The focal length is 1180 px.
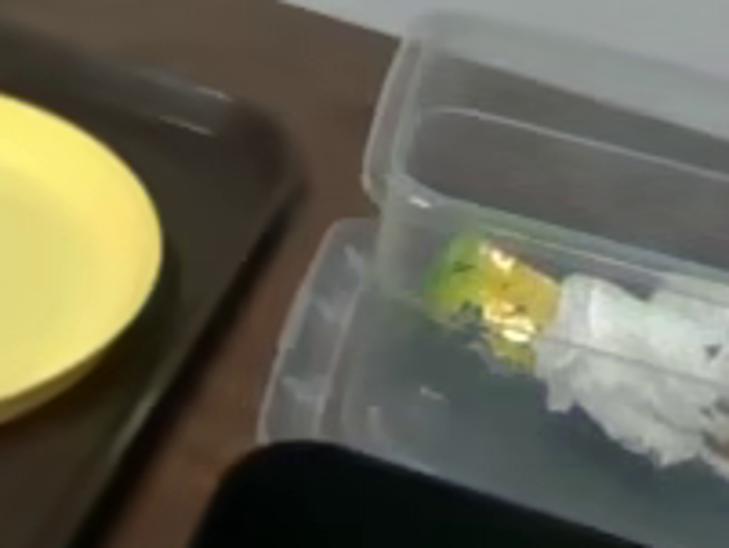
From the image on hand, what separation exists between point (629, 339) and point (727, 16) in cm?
26.9

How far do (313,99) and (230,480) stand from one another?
0.923 feet

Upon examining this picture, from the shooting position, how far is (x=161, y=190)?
0.45 metres

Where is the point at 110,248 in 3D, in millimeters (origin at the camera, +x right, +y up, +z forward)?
(-86, 9, 396)

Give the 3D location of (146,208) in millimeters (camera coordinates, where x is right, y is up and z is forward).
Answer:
(-75, 23, 404)

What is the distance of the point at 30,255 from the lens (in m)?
0.39

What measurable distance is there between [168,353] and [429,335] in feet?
0.28

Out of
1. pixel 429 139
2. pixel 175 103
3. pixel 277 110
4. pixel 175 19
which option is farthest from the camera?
pixel 175 19

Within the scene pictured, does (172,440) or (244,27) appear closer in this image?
(172,440)

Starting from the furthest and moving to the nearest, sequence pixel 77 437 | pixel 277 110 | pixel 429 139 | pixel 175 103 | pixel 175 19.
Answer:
pixel 175 19 > pixel 277 110 > pixel 175 103 > pixel 429 139 > pixel 77 437

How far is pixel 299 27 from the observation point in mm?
601

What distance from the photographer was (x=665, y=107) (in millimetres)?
395

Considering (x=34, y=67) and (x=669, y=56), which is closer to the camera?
(x=34, y=67)

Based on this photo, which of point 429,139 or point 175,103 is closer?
point 429,139

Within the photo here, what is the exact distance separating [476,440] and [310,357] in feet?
0.20

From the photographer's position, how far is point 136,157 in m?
0.46

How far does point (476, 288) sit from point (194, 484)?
0.362 ft

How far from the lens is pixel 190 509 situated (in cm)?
32.3

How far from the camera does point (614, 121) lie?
1.284ft

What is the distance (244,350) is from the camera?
1.251 ft

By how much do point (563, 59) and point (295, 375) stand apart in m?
0.14

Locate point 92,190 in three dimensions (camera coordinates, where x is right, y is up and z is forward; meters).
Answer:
(-0.097, 0.030, 0.416)

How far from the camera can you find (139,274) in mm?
383
